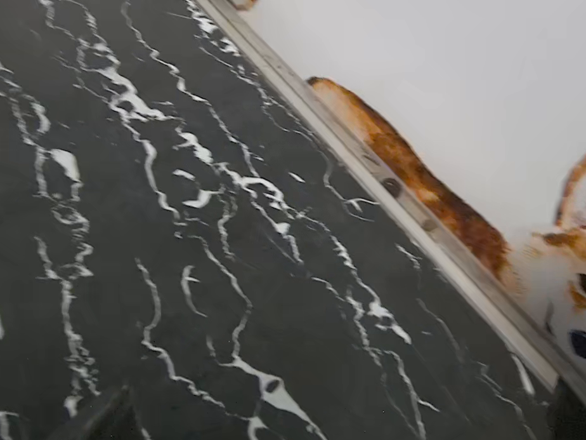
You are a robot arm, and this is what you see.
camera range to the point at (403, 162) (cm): 34
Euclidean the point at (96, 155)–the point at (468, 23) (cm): 25
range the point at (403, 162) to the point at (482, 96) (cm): 9
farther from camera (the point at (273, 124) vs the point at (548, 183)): point at (273, 124)
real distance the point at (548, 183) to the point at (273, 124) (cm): 19
